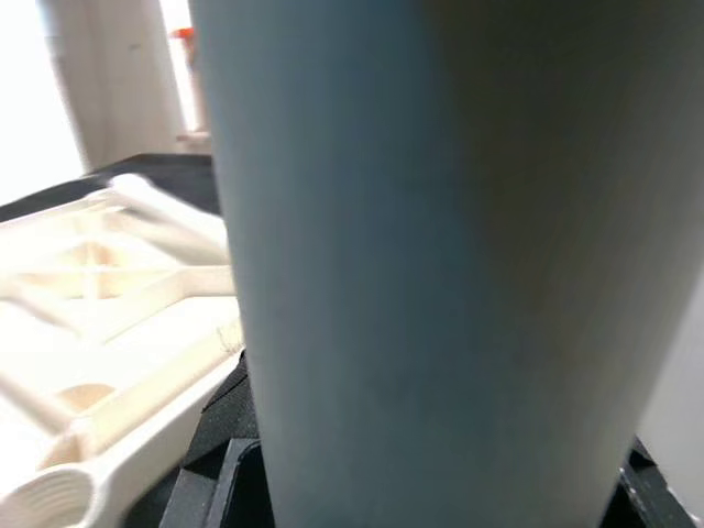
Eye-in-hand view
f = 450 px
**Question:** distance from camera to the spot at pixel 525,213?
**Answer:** Roughly 1.8 inches.

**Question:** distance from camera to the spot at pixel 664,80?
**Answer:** Roughly 1.7 inches.

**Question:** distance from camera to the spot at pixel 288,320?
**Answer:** Roughly 2.2 inches.

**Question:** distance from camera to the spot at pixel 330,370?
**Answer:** Roughly 2.2 inches.

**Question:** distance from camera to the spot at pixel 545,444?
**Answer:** Roughly 2.2 inches.

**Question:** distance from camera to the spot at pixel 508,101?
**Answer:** Roughly 1.6 inches.

